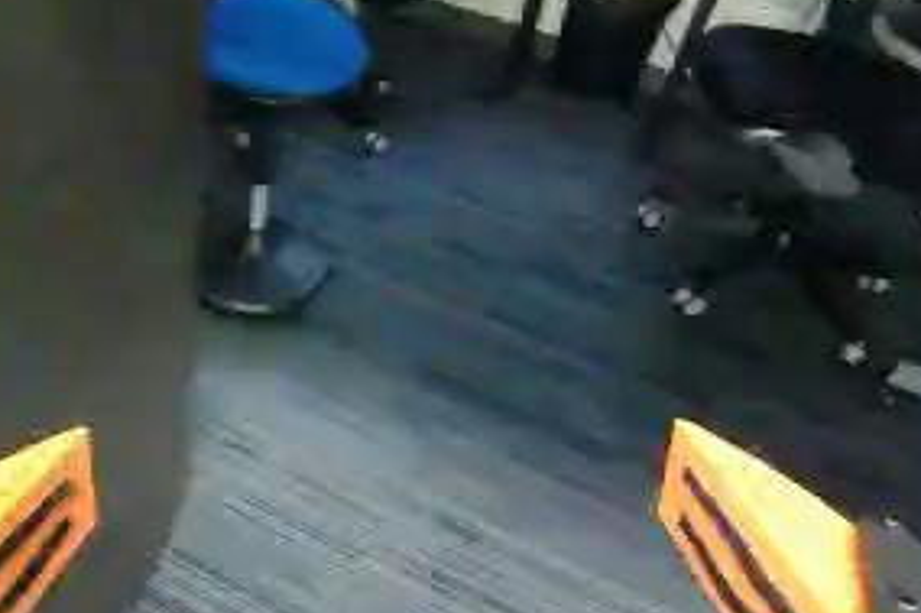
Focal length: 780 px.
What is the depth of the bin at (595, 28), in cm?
271.3
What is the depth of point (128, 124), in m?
0.66
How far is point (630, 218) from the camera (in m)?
2.13
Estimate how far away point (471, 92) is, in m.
2.65
